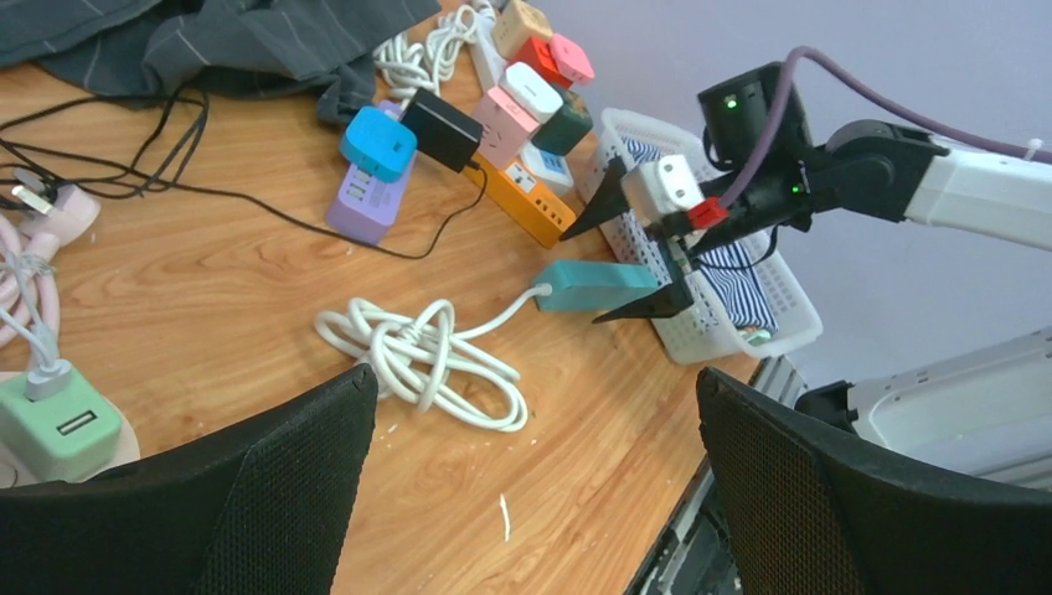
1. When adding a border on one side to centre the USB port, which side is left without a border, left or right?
Right.
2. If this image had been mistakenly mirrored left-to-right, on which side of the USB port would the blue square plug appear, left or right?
Left.
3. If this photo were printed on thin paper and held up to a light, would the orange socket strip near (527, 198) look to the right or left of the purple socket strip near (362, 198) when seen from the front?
Right.
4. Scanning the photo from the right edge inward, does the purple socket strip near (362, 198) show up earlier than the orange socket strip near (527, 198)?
No.
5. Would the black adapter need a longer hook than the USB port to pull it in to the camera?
Yes.
